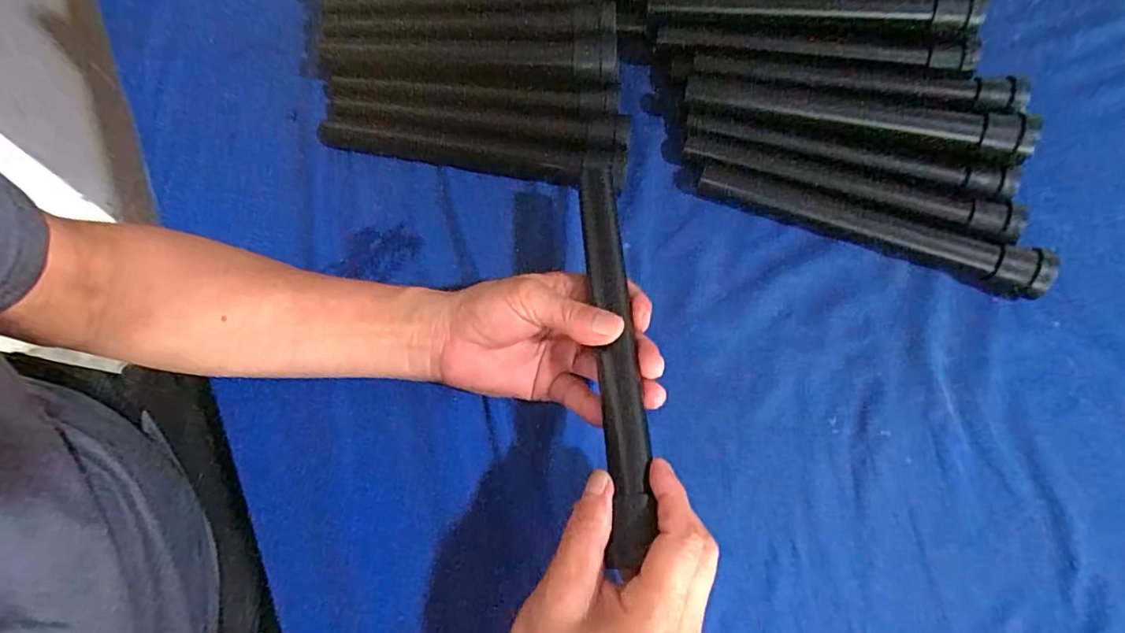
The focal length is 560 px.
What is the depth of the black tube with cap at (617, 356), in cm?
33.7
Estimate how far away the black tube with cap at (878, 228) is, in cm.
42.0
